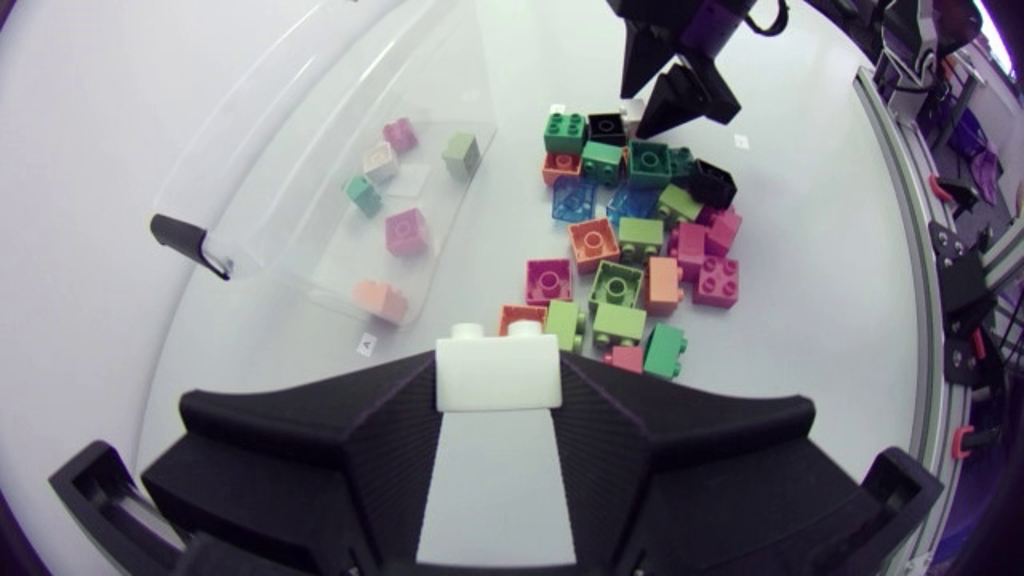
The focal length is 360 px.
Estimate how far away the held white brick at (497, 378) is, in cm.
9.7
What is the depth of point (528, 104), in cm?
36.7
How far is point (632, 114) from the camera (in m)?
0.292
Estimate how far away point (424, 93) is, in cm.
21.3
